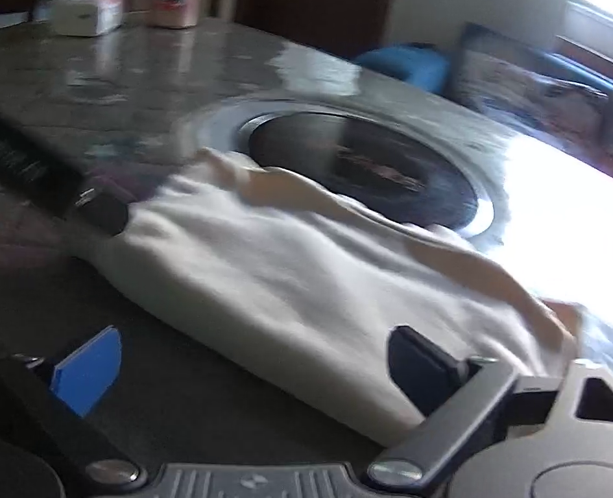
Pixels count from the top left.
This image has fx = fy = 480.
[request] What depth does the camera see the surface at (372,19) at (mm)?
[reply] 2173 millimeters.
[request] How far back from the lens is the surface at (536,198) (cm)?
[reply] 46.0 centimeters.
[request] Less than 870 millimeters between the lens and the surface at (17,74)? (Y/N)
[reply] Y.
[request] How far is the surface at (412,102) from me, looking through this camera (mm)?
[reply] 633 millimeters.
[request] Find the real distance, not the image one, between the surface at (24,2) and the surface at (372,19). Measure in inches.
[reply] 114.3 inches.
